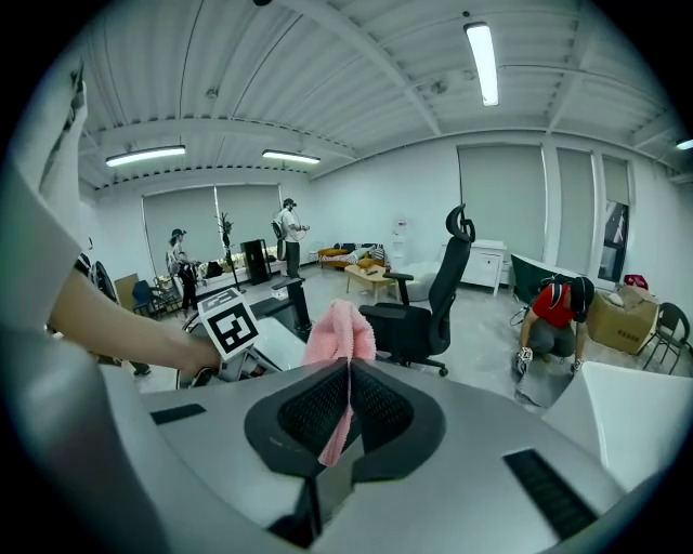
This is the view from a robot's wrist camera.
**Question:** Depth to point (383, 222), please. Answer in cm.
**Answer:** 348.9 cm.

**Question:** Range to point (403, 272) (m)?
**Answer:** 2.488 m.

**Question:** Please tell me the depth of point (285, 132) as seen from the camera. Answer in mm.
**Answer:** 2074 mm.

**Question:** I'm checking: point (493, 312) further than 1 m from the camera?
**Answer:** Yes.

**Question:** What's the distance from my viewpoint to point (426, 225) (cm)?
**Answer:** 294.2 cm.

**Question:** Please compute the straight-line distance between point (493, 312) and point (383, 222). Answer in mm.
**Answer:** 2700 mm.

